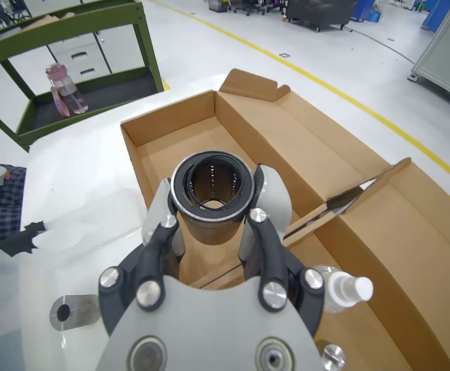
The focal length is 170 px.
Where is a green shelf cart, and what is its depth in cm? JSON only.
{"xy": [70, 30], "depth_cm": 46.6}
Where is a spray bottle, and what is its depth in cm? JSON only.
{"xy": [342, 288], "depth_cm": 11.7}
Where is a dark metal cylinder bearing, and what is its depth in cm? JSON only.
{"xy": [211, 228], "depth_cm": 10.2}
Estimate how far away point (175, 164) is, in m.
0.344
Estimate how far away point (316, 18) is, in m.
2.393
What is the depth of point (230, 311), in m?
0.054
